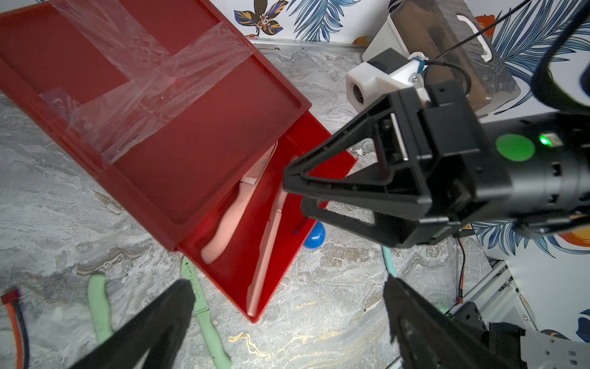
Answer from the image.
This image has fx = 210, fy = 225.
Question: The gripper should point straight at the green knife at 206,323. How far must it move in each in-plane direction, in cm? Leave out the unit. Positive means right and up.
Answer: -12.7, -24.0

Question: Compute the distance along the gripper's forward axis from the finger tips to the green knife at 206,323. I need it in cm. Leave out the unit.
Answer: 12.1

